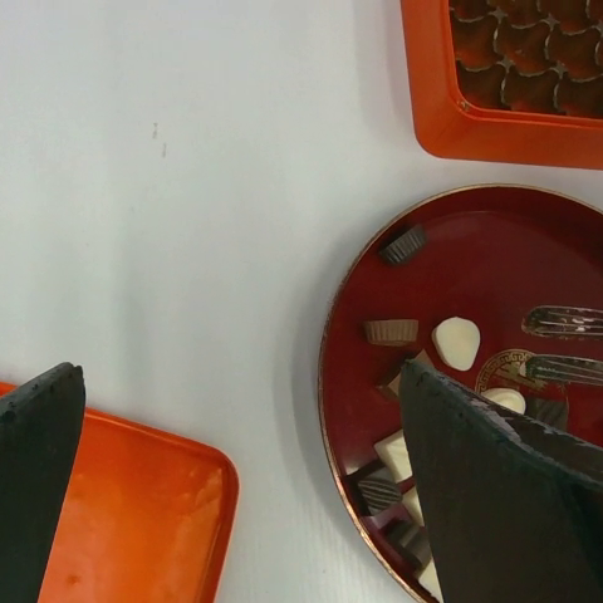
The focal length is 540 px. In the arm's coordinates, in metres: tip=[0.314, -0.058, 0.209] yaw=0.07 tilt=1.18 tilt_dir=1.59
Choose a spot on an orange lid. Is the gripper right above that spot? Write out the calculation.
Orange lid: at (151, 496)
Where the gripper would land: (204, 426)
Offset right in the image ≈ -0.030 m
Offset up in the image ≈ -0.041 m
Image right, in the arm's axes = (cos(yaw), sin(yaw)) = (cos(0.07), sin(0.07)) = (0.998, 0.070)
Image up, in the arm's axes = (-sin(yaw), cos(yaw)) = (-0.070, 0.998)
Move = offset right * image right + offset up * image up = -0.030 * (0.998, 0.070) + (-0.041) * (-0.070, 0.998) = (-0.027, -0.043) m
Goal = tip + move = (0.314, -0.058) + (-0.027, -0.043) = (0.287, -0.101) m
Distance to move = sqrt((-0.027)^2 + (-0.043)^2) = 0.051 m
Lined up (within 0.02 m)? 0.051 >= 0.02, so no
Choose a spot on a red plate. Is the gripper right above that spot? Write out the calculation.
Red plate: at (525, 250)
Where the gripper would land: (204, 426)
Offset right in the image ≈ 0.237 m
Offset up in the image ≈ 0.128 m
Image right, in the arm's axes = (cos(yaw), sin(yaw)) = (cos(0.07), sin(0.07)) = (0.998, 0.070)
Image up, in the arm's axes = (-sin(yaw), cos(yaw)) = (-0.070, 0.998)
Move = offset right * image right + offset up * image up = 0.237 * (0.998, 0.070) + 0.128 * (-0.070, 0.998) = (0.228, 0.144) m
Goal = tip + move = (0.314, -0.058) + (0.228, 0.144) = (0.542, 0.086) m
Distance to move = sqrt(0.228^2 + 0.144^2) = 0.270 m
Lined up (within 0.02 m)? 0.270 >= 0.02, so no
